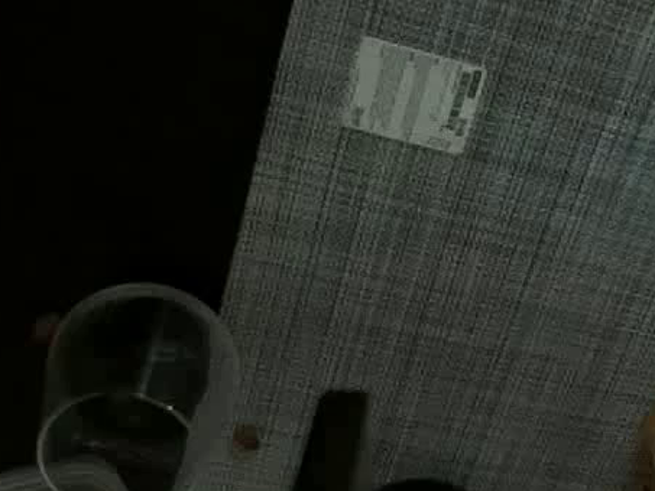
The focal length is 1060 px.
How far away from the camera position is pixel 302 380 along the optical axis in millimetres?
577

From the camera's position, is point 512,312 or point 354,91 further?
point 512,312

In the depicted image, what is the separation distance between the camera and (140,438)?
53.6 centimetres

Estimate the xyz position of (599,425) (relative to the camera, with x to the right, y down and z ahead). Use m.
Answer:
(0.155, 0.103, 0.589)

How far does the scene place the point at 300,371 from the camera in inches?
22.63

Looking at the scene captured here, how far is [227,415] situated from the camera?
571 millimetres

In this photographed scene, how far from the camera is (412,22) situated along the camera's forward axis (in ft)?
1.609

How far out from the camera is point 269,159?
521 millimetres

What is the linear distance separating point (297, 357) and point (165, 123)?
143 mm

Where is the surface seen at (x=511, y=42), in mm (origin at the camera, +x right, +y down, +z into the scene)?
(86, -94, 493)

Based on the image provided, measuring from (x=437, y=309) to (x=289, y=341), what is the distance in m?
0.080

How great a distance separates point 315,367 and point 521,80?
18.9 cm

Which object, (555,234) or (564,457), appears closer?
(555,234)

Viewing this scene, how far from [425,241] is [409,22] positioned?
112 mm

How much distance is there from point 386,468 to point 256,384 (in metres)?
0.093

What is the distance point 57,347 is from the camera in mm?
528

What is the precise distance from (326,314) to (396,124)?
0.362ft

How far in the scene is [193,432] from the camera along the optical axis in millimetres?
554

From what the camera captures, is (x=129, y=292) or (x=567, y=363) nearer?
(x=129, y=292)

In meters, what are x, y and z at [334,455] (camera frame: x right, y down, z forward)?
(0.001, 0.027, 0.134)

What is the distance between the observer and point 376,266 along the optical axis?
546mm
